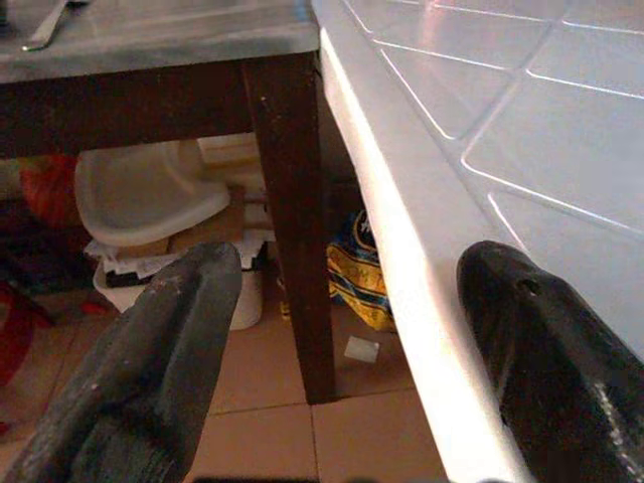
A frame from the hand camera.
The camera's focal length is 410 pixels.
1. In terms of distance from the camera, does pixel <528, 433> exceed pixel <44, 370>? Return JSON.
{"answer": false}
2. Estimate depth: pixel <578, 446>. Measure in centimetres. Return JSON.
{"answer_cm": 6.1}
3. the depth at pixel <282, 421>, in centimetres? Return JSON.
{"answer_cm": 79.3}
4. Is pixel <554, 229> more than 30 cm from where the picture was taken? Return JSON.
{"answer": false}
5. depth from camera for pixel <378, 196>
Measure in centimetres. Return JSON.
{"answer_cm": 17.5}
